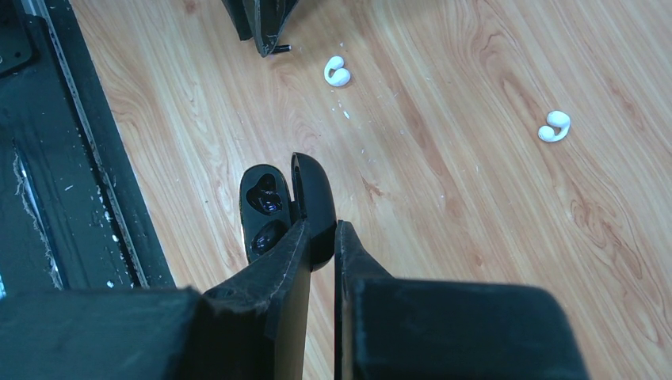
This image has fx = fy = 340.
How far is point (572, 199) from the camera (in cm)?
29.7
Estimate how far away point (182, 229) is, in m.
0.32
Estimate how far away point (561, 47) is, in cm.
31.2
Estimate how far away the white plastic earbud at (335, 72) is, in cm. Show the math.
Real span: about 2.7 cm
Endpoints: (329, 60), (342, 85)
Span in pixels = sqrt((342 - 329)^2 + (85 - 60)^2) = 28 px
Depth = focal length * real span / span in pixels = 340 * 2.7 / 28 = 32.8 cm
